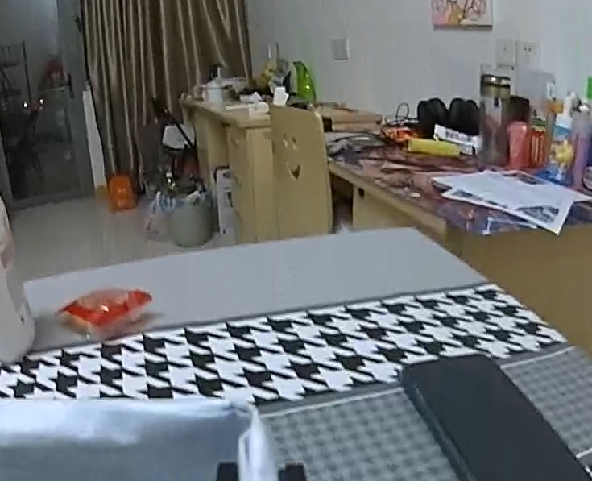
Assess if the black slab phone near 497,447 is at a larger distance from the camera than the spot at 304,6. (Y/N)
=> N.
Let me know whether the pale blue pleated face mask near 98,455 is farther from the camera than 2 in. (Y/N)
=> Y.
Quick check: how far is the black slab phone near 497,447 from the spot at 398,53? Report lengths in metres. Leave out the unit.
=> 1.761
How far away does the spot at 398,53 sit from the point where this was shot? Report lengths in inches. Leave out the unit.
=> 70.0
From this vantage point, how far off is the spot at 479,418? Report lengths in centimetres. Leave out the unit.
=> 28.1
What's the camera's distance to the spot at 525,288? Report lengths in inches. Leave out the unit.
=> 31.0
